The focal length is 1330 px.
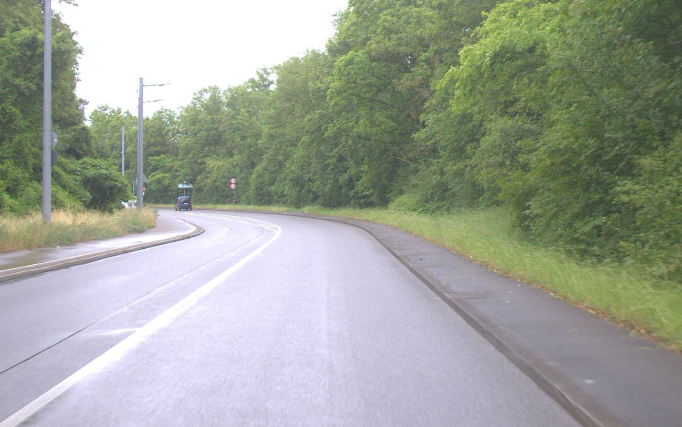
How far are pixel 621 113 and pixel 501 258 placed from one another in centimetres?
356

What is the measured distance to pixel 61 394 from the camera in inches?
401

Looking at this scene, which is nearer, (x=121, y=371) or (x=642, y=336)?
(x=121, y=371)

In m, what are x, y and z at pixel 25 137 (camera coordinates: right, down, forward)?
(-14.54, -3.45, 61.43)

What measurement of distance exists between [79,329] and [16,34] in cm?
5495

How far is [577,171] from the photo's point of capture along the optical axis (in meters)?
26.4

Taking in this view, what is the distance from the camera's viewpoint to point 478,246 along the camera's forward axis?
1163 inches

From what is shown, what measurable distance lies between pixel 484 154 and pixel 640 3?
74.7 ft

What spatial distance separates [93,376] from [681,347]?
5172mm

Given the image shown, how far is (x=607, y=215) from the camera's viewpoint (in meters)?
25.3

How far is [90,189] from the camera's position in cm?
6511

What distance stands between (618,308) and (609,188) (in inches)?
429

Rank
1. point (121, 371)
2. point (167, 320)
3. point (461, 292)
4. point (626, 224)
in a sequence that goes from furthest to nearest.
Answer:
point (626, 224), point (461, 292), point (167, 320), point (121, 371)

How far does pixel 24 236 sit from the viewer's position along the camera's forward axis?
3738 centimetres

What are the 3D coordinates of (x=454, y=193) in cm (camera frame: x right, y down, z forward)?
(582, -102, 6834)

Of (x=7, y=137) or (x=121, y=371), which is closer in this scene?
(x=121, y=371)

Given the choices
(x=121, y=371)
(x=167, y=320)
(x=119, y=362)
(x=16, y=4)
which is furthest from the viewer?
(x=16, y=4)

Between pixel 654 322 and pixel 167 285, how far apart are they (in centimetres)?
1150

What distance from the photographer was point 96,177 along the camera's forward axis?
66.1 m

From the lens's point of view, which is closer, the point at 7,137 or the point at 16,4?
the point at 7,137

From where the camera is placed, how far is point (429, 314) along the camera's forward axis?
16705 millimetres

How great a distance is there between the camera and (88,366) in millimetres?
12061

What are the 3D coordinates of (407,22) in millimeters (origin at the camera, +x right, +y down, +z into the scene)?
(3954, -11175, 78620)
